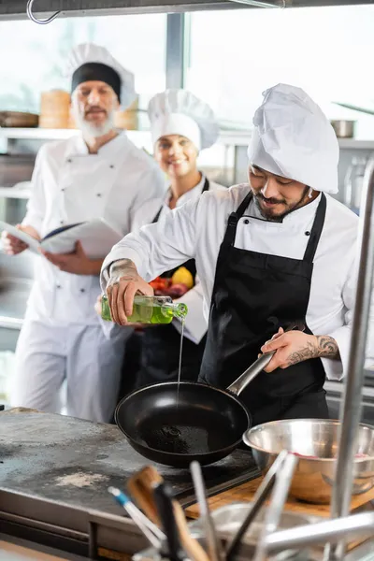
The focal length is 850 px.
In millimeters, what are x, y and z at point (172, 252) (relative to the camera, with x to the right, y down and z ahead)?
(-46, -87, 2689)

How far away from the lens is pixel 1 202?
5.17 m

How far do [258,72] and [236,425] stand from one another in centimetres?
296

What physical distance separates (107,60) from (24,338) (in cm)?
133

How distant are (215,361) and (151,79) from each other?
8.84 feet

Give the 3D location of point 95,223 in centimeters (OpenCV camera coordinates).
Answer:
(-37, -23, 348)

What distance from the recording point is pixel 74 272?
150 inches

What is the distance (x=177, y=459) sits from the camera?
72.9 inches

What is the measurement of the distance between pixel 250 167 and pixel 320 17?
2197mm

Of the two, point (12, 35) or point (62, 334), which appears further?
point (12, 35)

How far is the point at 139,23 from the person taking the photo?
4848 millimetres

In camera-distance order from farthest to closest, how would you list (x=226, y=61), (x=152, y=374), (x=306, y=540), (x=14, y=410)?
1. (x=226, y=61)
2. (x=152, y=374)
3. (x=14, y=410)
4. (x=306, y=540)

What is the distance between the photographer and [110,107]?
3.98 metres

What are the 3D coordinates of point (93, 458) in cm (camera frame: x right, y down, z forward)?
(-22, 42, 202)

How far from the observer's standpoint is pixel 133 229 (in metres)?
3.81

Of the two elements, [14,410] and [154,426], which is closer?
[154,426]

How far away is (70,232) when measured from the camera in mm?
3570

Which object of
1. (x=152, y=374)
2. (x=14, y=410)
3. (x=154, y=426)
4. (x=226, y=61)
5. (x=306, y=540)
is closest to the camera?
(x=306, y=540)

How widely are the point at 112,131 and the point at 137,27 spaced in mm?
1098

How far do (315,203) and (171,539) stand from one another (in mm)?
1613

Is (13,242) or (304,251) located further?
(13,242)

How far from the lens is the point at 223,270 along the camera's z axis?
8.48 ft

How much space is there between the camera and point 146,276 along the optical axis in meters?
2.68
